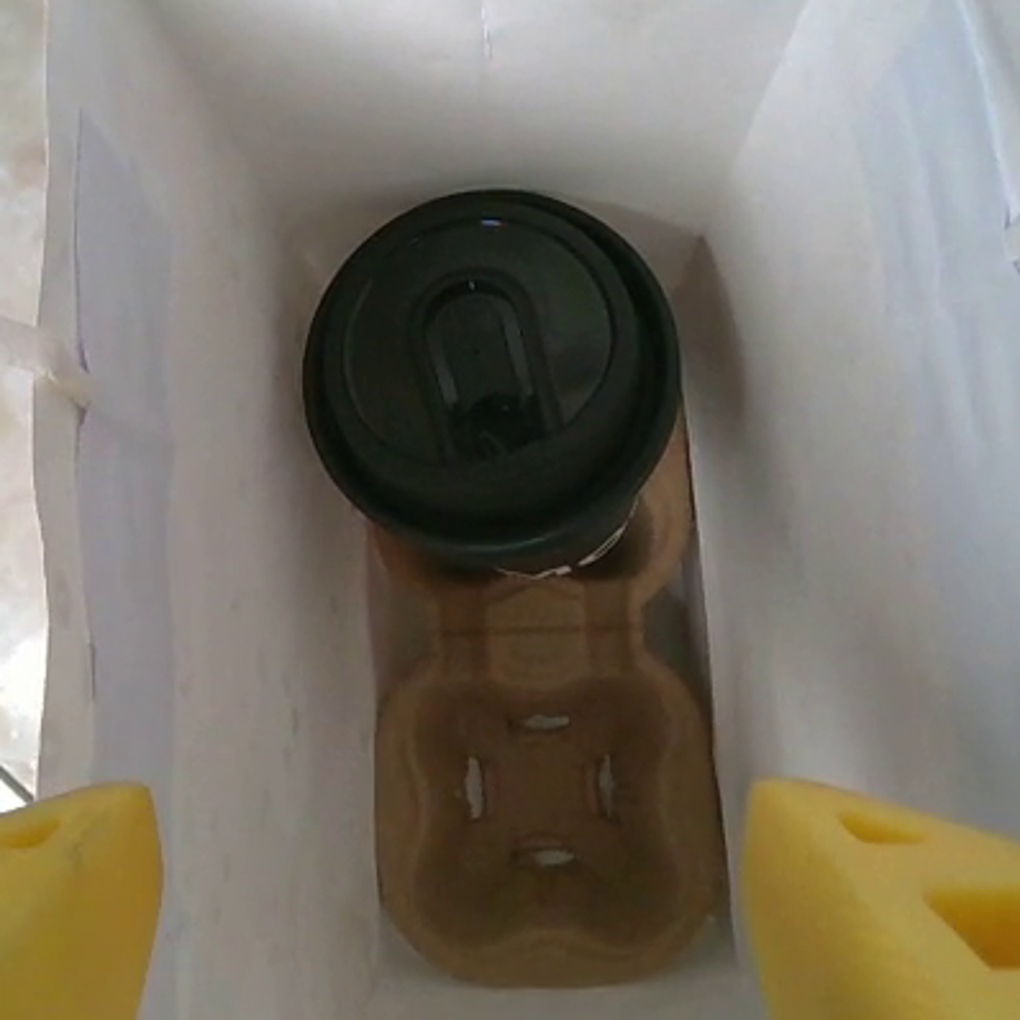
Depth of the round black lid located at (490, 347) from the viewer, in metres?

0.223 metres.

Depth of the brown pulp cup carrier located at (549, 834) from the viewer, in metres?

0.347 metres.

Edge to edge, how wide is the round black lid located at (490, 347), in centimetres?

8.5 centimetres.

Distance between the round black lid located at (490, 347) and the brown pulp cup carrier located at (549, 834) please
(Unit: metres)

0.200 metres.

